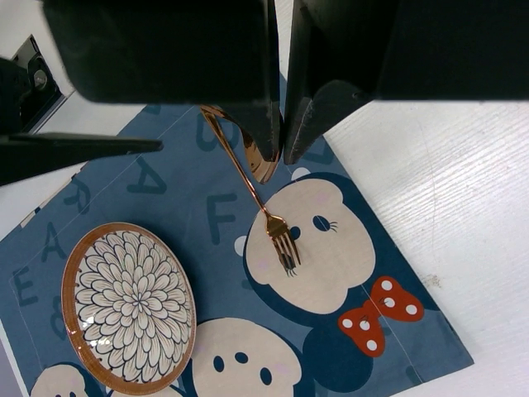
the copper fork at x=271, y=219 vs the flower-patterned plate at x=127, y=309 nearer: copper fork
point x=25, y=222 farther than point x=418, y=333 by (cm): 19.5
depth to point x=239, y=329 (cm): 36.2
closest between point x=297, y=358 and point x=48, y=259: point x=297, y=358
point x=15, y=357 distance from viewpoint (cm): 50.1
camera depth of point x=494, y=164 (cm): 27.4
